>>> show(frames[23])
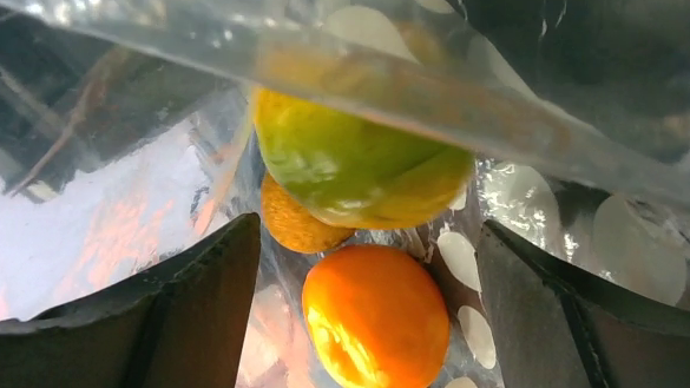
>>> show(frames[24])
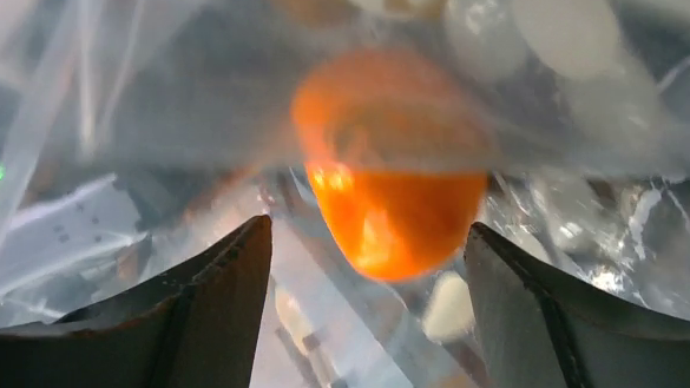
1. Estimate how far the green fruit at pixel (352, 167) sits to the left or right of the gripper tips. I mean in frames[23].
Left 0.1 inches
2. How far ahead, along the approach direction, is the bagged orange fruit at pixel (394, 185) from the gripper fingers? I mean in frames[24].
0.4 inches
